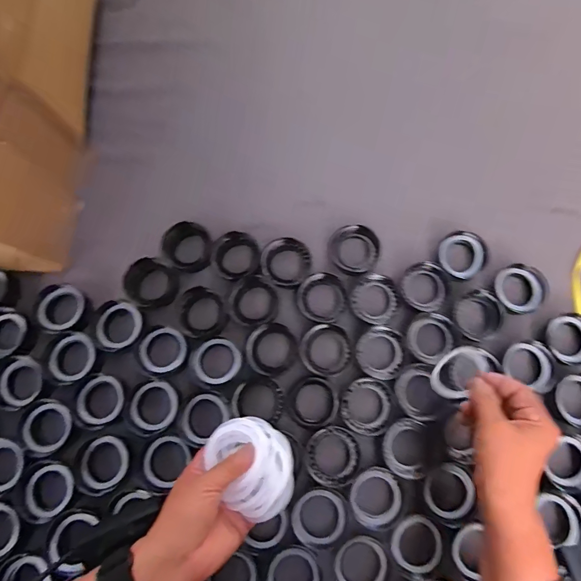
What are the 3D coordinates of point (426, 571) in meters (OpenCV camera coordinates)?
(0.160, 0.325, 0.448)

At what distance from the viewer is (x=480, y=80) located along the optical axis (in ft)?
2.67

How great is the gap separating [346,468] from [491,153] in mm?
724

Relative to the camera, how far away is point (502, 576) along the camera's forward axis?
31.4 cm

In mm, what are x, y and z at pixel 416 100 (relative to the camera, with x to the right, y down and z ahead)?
(265, -391, 820)

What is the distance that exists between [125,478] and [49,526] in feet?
0.32

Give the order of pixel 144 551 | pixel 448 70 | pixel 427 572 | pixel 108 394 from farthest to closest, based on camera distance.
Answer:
1. pixel 448 70
2. pixel 108 394
3. pixel 427 572
4. pixel 144 551

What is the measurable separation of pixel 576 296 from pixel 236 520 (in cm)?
53.3

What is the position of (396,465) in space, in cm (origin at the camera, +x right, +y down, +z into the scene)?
(13.2, 21.4, 47.9)

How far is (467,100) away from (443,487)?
751mm

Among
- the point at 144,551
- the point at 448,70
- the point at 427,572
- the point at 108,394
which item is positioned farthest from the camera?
the point at 448,70

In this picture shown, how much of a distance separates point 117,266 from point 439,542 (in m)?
0.54

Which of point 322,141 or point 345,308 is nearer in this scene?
point 345,308

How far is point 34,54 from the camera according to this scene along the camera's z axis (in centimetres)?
51.1

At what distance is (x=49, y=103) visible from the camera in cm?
54.1

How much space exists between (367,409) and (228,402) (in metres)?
0.18

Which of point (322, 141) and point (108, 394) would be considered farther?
point (322, 141)

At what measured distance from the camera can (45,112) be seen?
0.54 metres

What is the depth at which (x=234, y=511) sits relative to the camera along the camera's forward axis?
0.37m

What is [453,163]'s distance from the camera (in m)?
0.84

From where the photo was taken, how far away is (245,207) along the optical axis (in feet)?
2.17

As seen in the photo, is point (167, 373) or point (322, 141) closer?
point (167, 373)

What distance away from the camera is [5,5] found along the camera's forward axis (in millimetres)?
463
